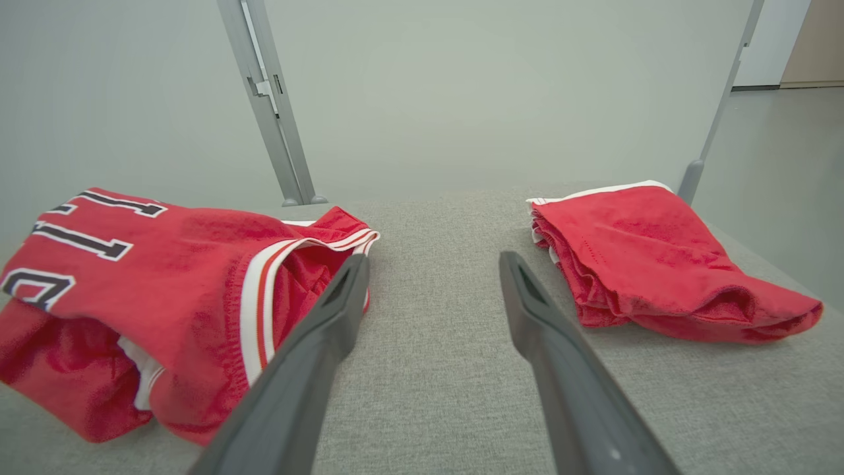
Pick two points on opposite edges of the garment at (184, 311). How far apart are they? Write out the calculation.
True span ~ 12.8 cm
Edges: (175, 433), (193, 208)
Apparent span = sqrt((193 - 175)**2 + (433 - 208)**2) = 226 px
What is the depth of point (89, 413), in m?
0.153
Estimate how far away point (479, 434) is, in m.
0.174
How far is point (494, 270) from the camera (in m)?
0.282
